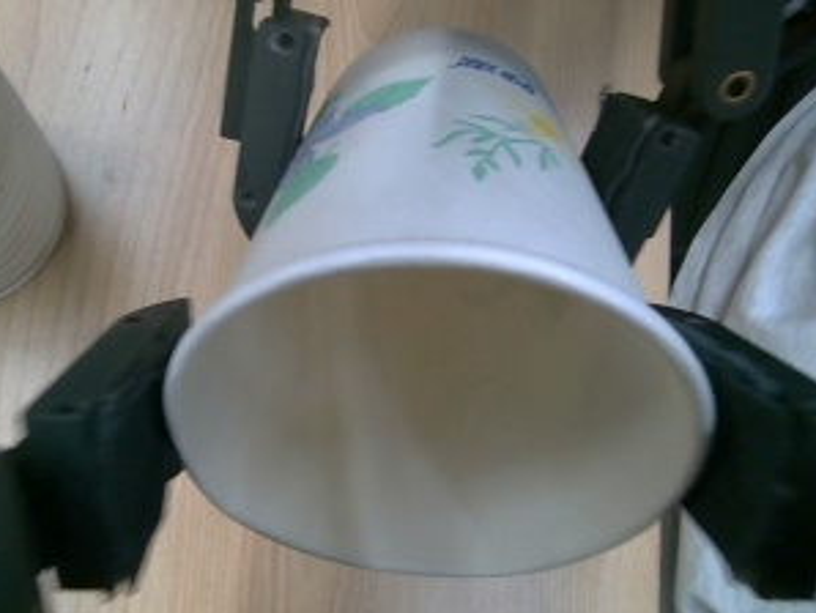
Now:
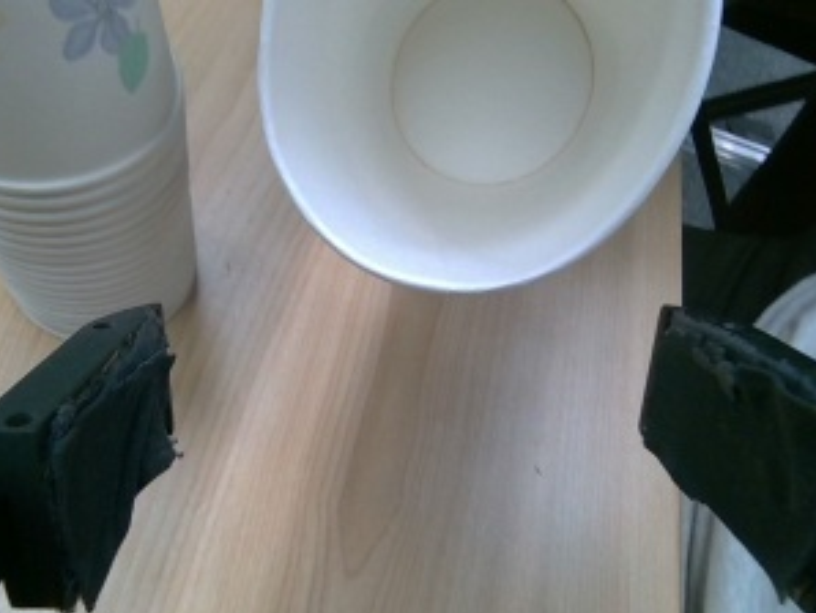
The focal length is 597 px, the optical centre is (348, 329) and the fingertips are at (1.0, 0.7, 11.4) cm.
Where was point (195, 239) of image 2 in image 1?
[56, 150]
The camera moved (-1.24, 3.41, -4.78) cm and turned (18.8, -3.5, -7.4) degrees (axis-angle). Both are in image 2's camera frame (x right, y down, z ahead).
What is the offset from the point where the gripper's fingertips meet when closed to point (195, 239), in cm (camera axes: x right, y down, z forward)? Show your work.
Same point in image 1: (56, 150)
Lens distortion: small
Without the rotation = (56, 150) rotated by (-18.8, 3.5, 7.4) degrees = (124, 322)
Parallax in y = 322 - 239 = 83 px
Pixels from centre = 322 - 329 = -7 px
Depth = (focal length × move down - pixels from centre × move ahead) / parallax = (597 × 3.41 - (-7) × (-4.78)) / 83 = (2035.77 - 33.46) / 83 = 2002.31 / 83 = 24.1 cm
Right of the camera = (x - centre x) × depth / focal length = (195 - 348) × 24.1 / 597 = -6.2 cm
Down from the camera = (y - centre y) × depth / focal length = (239 - 329) × 24.1 / 597 = -3.6 cm
Offset = (right, down, depth) - fingertips = (-6.2, -3.6, 24.1) - (1.0, 0.7, 11.4) = (-7.2, -4.3, 12.7) cm
Between the fingers? no
